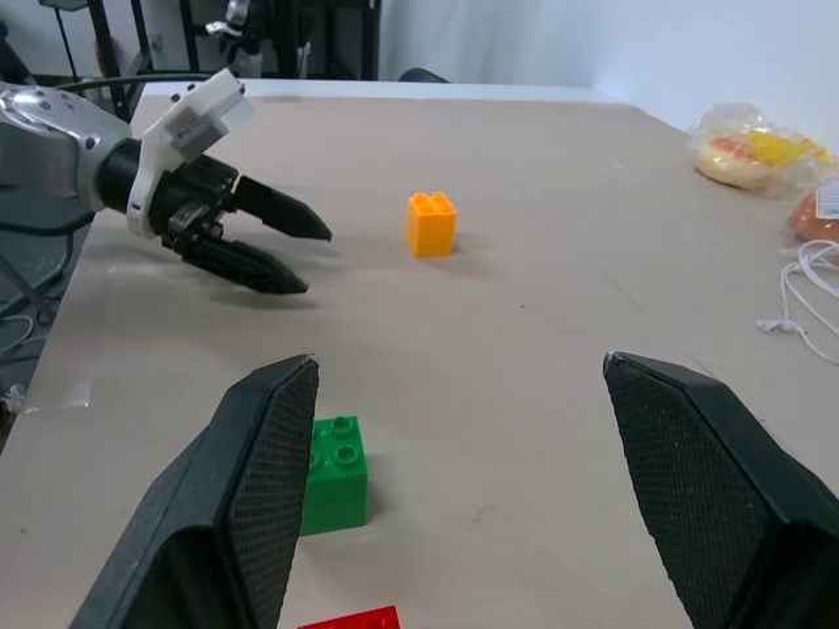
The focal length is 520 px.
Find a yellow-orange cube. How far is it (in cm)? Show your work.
Position in the image: (433, 215)
Edges: (431, 195), (431, 256)
Size in pixels = 256 − 195 = 61 px
True size ≈ 4.9 cm
Distance from the camera = focal length × true size ÷ size in pixels = 520 × 4.9 ÷ 61 = 41.8 cm
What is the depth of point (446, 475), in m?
0.24
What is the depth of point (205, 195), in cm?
31.6
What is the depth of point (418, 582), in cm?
20.1
